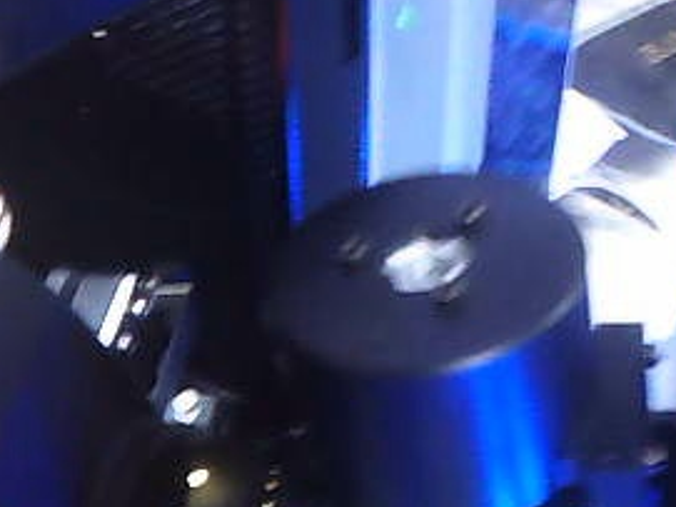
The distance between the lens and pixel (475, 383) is 0.181 metres.
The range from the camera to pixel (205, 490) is 0.251 metres.
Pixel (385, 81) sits 0.311 metres from the camera.
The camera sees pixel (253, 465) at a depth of 0.253 metres.
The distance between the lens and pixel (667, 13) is 0.654 metres.
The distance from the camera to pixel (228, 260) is 0.326 metres.
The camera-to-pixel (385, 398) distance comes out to 0.184 metres.
